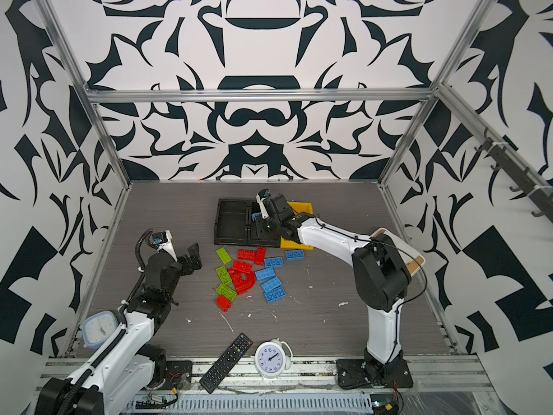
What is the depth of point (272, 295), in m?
0.887
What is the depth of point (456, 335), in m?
0.871
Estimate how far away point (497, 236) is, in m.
0.722
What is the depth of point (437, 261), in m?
0.921
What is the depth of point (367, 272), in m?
0.517
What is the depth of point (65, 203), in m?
0.873
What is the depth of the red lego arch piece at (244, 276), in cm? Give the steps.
Edges: (238, 261), (249, 291)
Real span ≈ 10.5 cm
Span in the image = √((249 - 238)² + (291 - 261)²) = 32 px
Focal length ≈ 270 px
Distance = focal length · real span / span in the image = 270 · 10.5 / 32 = 88.6 cm
